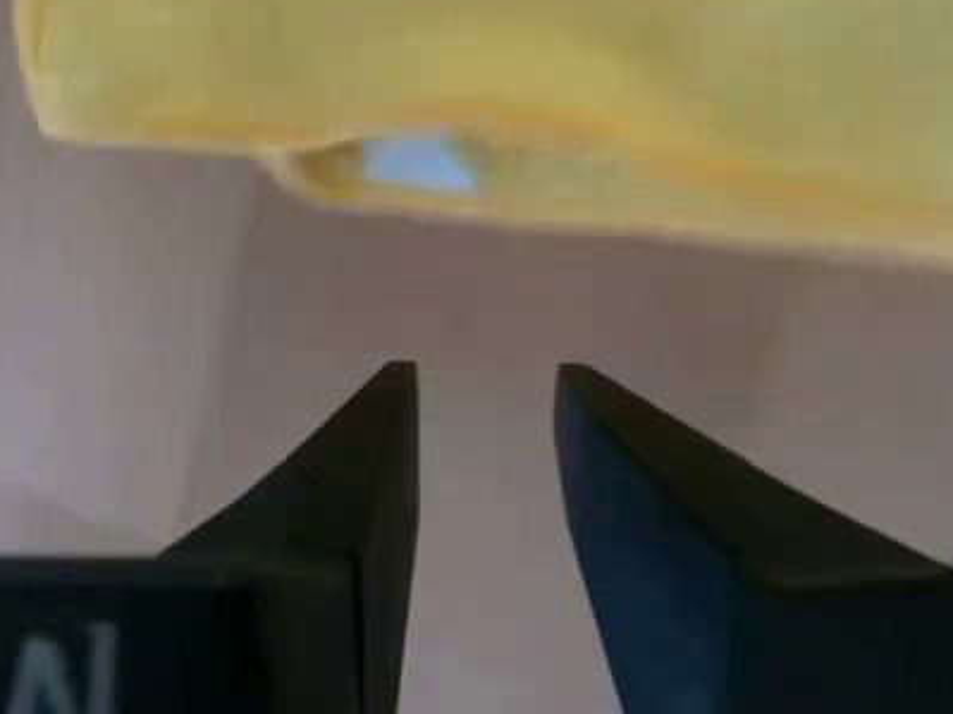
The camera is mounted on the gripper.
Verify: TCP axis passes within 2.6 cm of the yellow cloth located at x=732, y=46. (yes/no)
No.
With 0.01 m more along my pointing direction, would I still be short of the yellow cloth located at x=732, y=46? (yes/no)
Yes.
